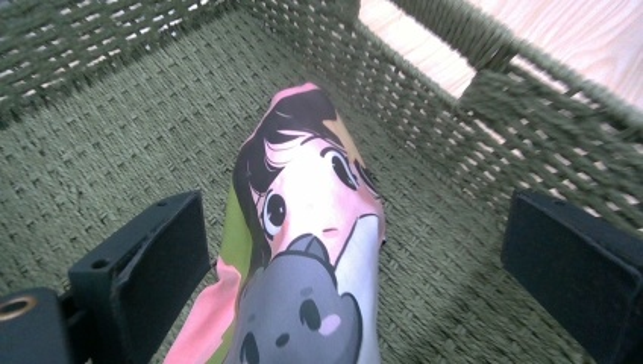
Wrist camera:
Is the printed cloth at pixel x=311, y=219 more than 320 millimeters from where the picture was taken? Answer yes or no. no
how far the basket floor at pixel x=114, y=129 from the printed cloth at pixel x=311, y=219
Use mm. 185 millimeters
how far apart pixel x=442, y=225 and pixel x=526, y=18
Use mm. 251 millimeters
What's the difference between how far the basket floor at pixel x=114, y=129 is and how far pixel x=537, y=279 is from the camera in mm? 151 millimeters
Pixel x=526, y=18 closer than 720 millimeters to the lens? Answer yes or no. yes
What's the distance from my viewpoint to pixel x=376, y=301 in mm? 121 millimeters
